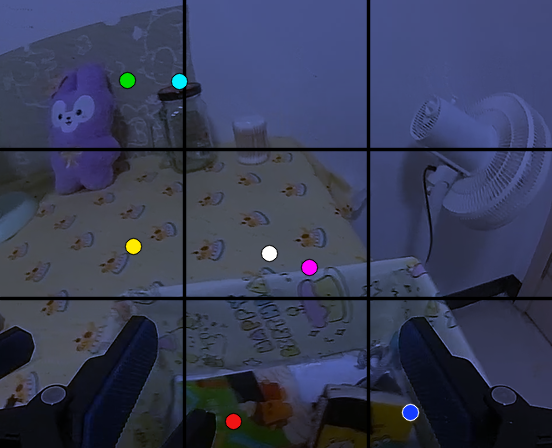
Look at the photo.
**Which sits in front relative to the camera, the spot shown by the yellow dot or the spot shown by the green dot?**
The spot shown by the yellow dot

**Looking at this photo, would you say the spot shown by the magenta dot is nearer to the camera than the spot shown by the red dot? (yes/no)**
No

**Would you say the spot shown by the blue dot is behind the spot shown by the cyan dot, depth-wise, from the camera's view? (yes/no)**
No

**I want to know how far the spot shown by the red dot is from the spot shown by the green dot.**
60.5 centimeters

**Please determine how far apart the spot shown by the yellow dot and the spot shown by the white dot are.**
17.0 centimeters

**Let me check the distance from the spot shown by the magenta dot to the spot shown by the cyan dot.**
44.4 centimeters

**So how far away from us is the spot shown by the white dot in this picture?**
39.0 centimeters

